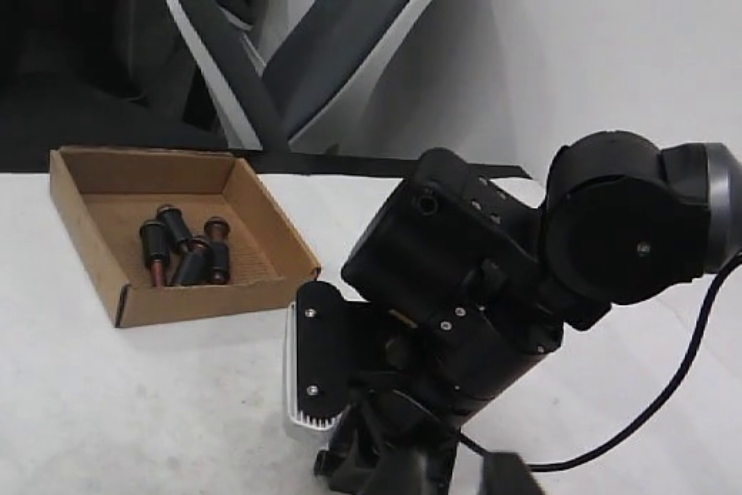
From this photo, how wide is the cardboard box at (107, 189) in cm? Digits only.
15.8

